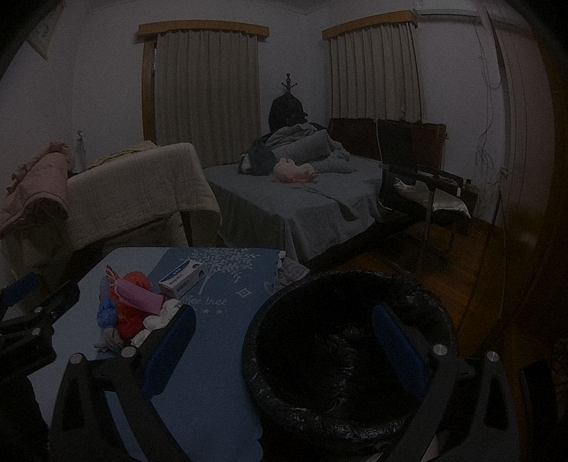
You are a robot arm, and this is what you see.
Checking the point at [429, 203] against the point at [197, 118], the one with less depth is the point at [429, 203].
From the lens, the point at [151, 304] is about 30.5 cm away.
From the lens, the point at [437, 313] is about 29.0 cm away.
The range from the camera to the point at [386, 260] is 131.6 cm.
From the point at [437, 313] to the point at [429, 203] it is 87.5 cm.
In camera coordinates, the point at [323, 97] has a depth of 285.6 cm.
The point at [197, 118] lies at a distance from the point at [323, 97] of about 195.4 cm.
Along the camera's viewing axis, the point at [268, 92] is 268.1 cm out.
